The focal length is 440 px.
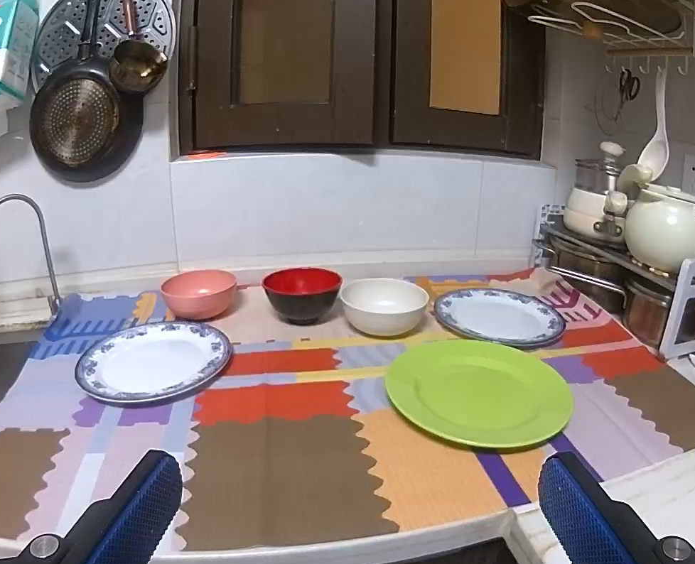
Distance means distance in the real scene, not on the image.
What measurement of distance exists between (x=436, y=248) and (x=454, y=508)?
1.915ft

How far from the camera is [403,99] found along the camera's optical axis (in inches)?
30.95

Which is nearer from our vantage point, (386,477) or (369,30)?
(386,477)

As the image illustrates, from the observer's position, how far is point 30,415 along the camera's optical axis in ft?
1.324

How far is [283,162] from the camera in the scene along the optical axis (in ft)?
2.391

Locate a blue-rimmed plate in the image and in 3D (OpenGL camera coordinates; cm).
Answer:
(499, 318), at (24.3, -5.6, -67.0)

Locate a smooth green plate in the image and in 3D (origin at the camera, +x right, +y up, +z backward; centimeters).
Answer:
(480, 394), at (15.2, -12.7, -47.4)

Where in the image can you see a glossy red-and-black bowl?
[302,295]

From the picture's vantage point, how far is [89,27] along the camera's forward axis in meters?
0.551

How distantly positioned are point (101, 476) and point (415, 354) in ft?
1.249

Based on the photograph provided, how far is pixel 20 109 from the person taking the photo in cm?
58.2

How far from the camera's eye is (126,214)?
70.0 cm

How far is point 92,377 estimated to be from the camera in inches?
18.72

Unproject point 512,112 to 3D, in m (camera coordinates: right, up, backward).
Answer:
(0.344, 0.365, -0.834)

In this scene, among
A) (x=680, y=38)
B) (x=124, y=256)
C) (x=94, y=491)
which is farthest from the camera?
(x=124, y=256)

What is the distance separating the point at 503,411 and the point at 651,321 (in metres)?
0.350

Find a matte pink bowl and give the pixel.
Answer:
[199, 293]

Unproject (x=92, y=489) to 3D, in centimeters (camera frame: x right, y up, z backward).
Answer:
(-23.3, -18.0, -31.4)

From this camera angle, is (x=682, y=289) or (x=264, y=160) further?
(x=264, y=160)

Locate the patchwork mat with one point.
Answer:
(283,460)

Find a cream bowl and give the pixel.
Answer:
(384, 305)

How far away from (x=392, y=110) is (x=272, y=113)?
0.231m

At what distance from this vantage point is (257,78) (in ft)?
2.376
